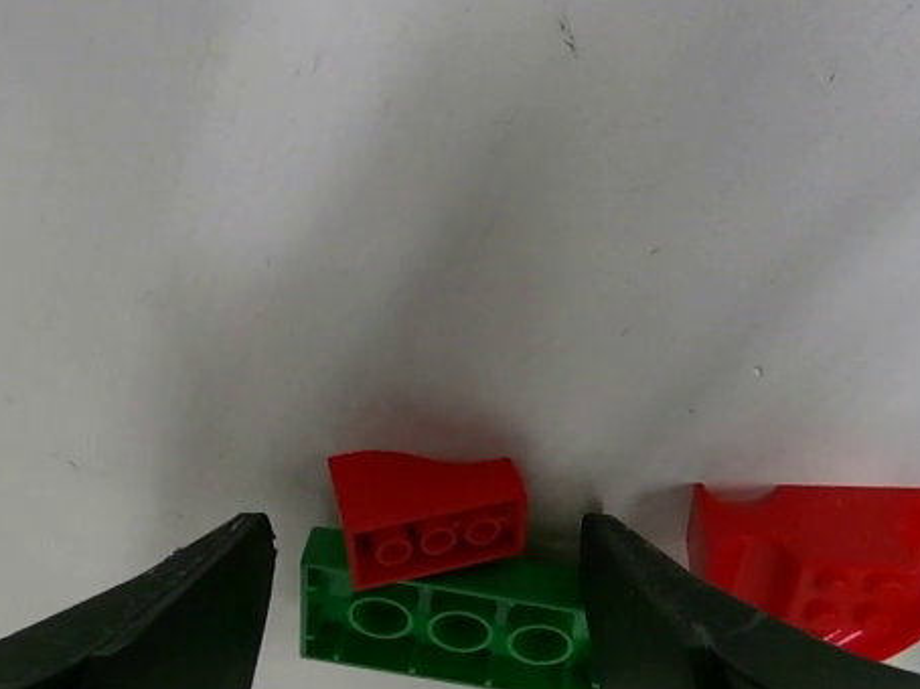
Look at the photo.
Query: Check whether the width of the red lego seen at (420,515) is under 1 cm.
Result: no
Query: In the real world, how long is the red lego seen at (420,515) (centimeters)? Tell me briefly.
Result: Probably 3.1 cm.
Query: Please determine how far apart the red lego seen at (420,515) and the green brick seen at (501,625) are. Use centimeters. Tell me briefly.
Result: Approximately 3.8 cm.
